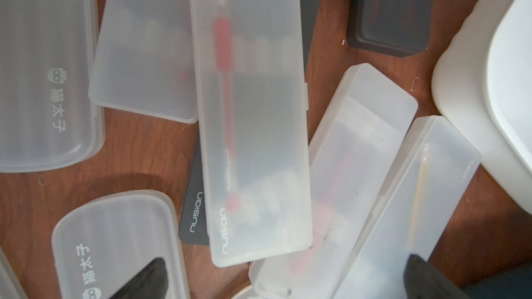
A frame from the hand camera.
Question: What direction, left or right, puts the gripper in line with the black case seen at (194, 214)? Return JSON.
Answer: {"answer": "left"}

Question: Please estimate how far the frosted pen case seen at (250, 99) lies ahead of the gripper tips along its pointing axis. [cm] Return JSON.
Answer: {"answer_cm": 8.8}

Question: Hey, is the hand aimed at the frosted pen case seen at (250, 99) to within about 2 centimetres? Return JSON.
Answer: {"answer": false}

